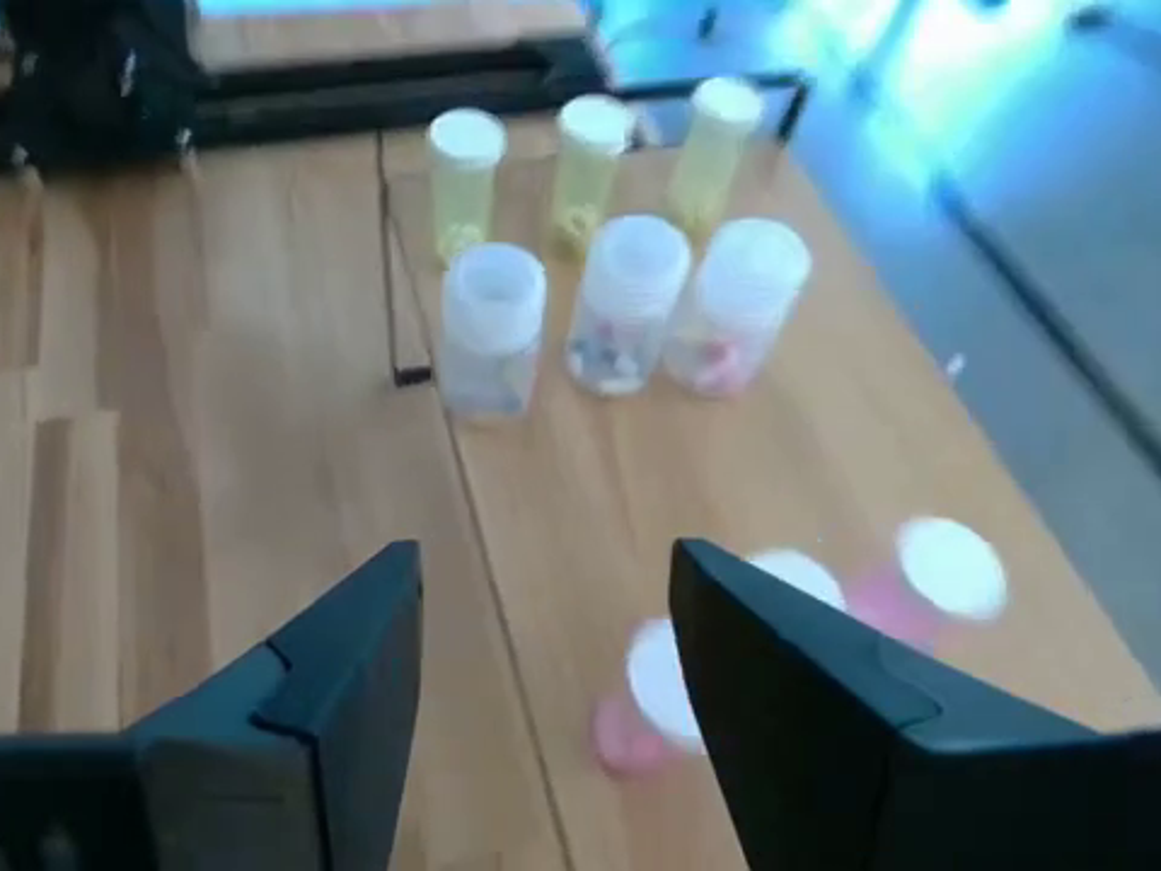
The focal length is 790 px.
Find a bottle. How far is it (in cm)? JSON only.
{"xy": [751, 277], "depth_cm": 34.3}
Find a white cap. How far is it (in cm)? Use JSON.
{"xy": [949, 564], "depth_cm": 26.4}
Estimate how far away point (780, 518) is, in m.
0.430
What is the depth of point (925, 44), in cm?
234.4
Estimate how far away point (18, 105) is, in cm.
53.7
